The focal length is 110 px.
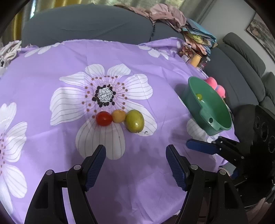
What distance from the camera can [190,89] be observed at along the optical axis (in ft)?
0.77

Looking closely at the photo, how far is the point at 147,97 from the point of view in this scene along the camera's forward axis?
0.808ft

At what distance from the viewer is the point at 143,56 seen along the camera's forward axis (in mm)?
392

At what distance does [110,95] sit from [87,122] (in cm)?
7.4

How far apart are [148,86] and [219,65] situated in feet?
2.60

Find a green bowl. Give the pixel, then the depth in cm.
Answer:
[192, 96], 23.3 cm

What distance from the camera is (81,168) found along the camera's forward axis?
70 millimetres

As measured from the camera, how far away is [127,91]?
0.760ft

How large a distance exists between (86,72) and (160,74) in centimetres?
24.9

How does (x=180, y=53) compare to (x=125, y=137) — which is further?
(x=180, y=53)

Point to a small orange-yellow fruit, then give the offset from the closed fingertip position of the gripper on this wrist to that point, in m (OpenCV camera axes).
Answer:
(119, 116), offset (-0.032, -0.038, 0.056)

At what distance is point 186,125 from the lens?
231 mm

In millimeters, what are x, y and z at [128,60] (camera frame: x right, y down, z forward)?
(-30, -202, 333)

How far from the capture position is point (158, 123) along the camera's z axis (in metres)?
0.23

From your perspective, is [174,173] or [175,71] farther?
[175,71]

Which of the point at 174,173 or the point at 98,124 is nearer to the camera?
the point at 174,173

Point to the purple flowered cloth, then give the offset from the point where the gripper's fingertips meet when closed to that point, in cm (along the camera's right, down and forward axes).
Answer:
(146,172), offset (1.6, 5.6, 3.0)

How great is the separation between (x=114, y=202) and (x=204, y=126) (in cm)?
24.2

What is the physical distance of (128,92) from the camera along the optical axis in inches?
9.12

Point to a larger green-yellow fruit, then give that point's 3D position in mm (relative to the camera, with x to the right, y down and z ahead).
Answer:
(135, 121), at (-3, 5, 183)

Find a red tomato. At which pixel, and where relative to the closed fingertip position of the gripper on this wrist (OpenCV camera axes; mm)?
(103, 118), offset (-57, -34, 44)

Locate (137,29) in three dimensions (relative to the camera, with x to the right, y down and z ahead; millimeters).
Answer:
(1, -486, 435)
